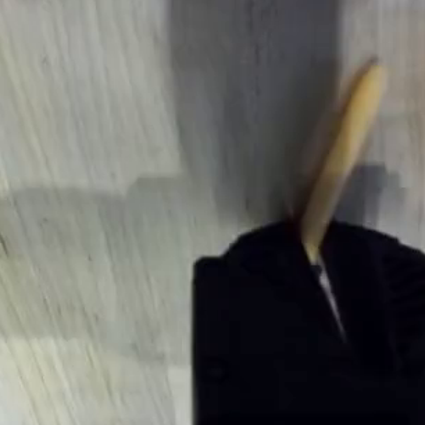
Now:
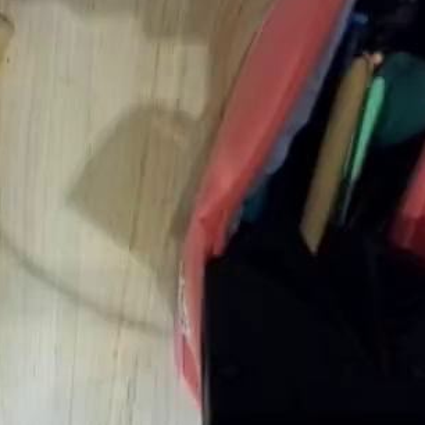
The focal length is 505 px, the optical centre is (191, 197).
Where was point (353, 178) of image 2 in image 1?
moved
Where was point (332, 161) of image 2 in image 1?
moved
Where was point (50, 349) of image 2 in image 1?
out of view
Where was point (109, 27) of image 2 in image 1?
out of view
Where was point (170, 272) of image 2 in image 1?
out of view
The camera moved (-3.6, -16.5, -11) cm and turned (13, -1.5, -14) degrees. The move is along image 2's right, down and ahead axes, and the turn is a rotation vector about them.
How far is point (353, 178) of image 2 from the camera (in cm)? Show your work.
In image 1: it moved, so can't triangulate
Depth by eye ≈ 20.1 cm
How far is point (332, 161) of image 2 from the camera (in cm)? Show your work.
In image 1: it moved, so can't triangulate
Depth by eye ≈ 19.9 cm
